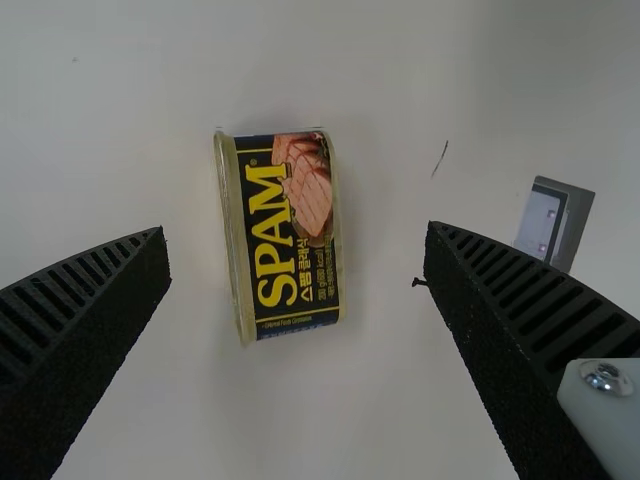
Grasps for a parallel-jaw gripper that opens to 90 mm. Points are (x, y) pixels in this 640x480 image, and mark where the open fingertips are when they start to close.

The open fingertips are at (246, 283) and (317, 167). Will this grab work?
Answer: No

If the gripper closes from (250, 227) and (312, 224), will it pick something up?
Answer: No

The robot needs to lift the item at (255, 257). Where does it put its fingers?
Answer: [[208, 235], [350, 217]]

